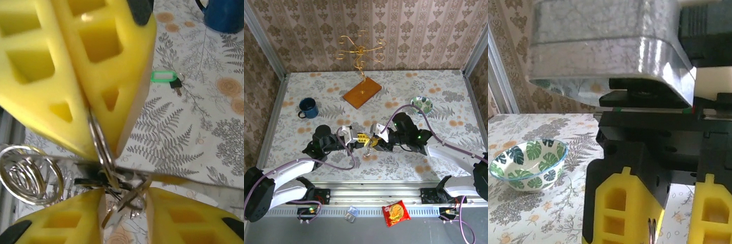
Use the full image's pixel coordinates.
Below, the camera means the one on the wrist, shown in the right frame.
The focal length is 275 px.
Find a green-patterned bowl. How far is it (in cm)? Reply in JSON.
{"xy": [528, 162], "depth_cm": 49.1}
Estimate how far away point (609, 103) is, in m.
0.14
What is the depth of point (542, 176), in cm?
41.2
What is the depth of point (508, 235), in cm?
37.5
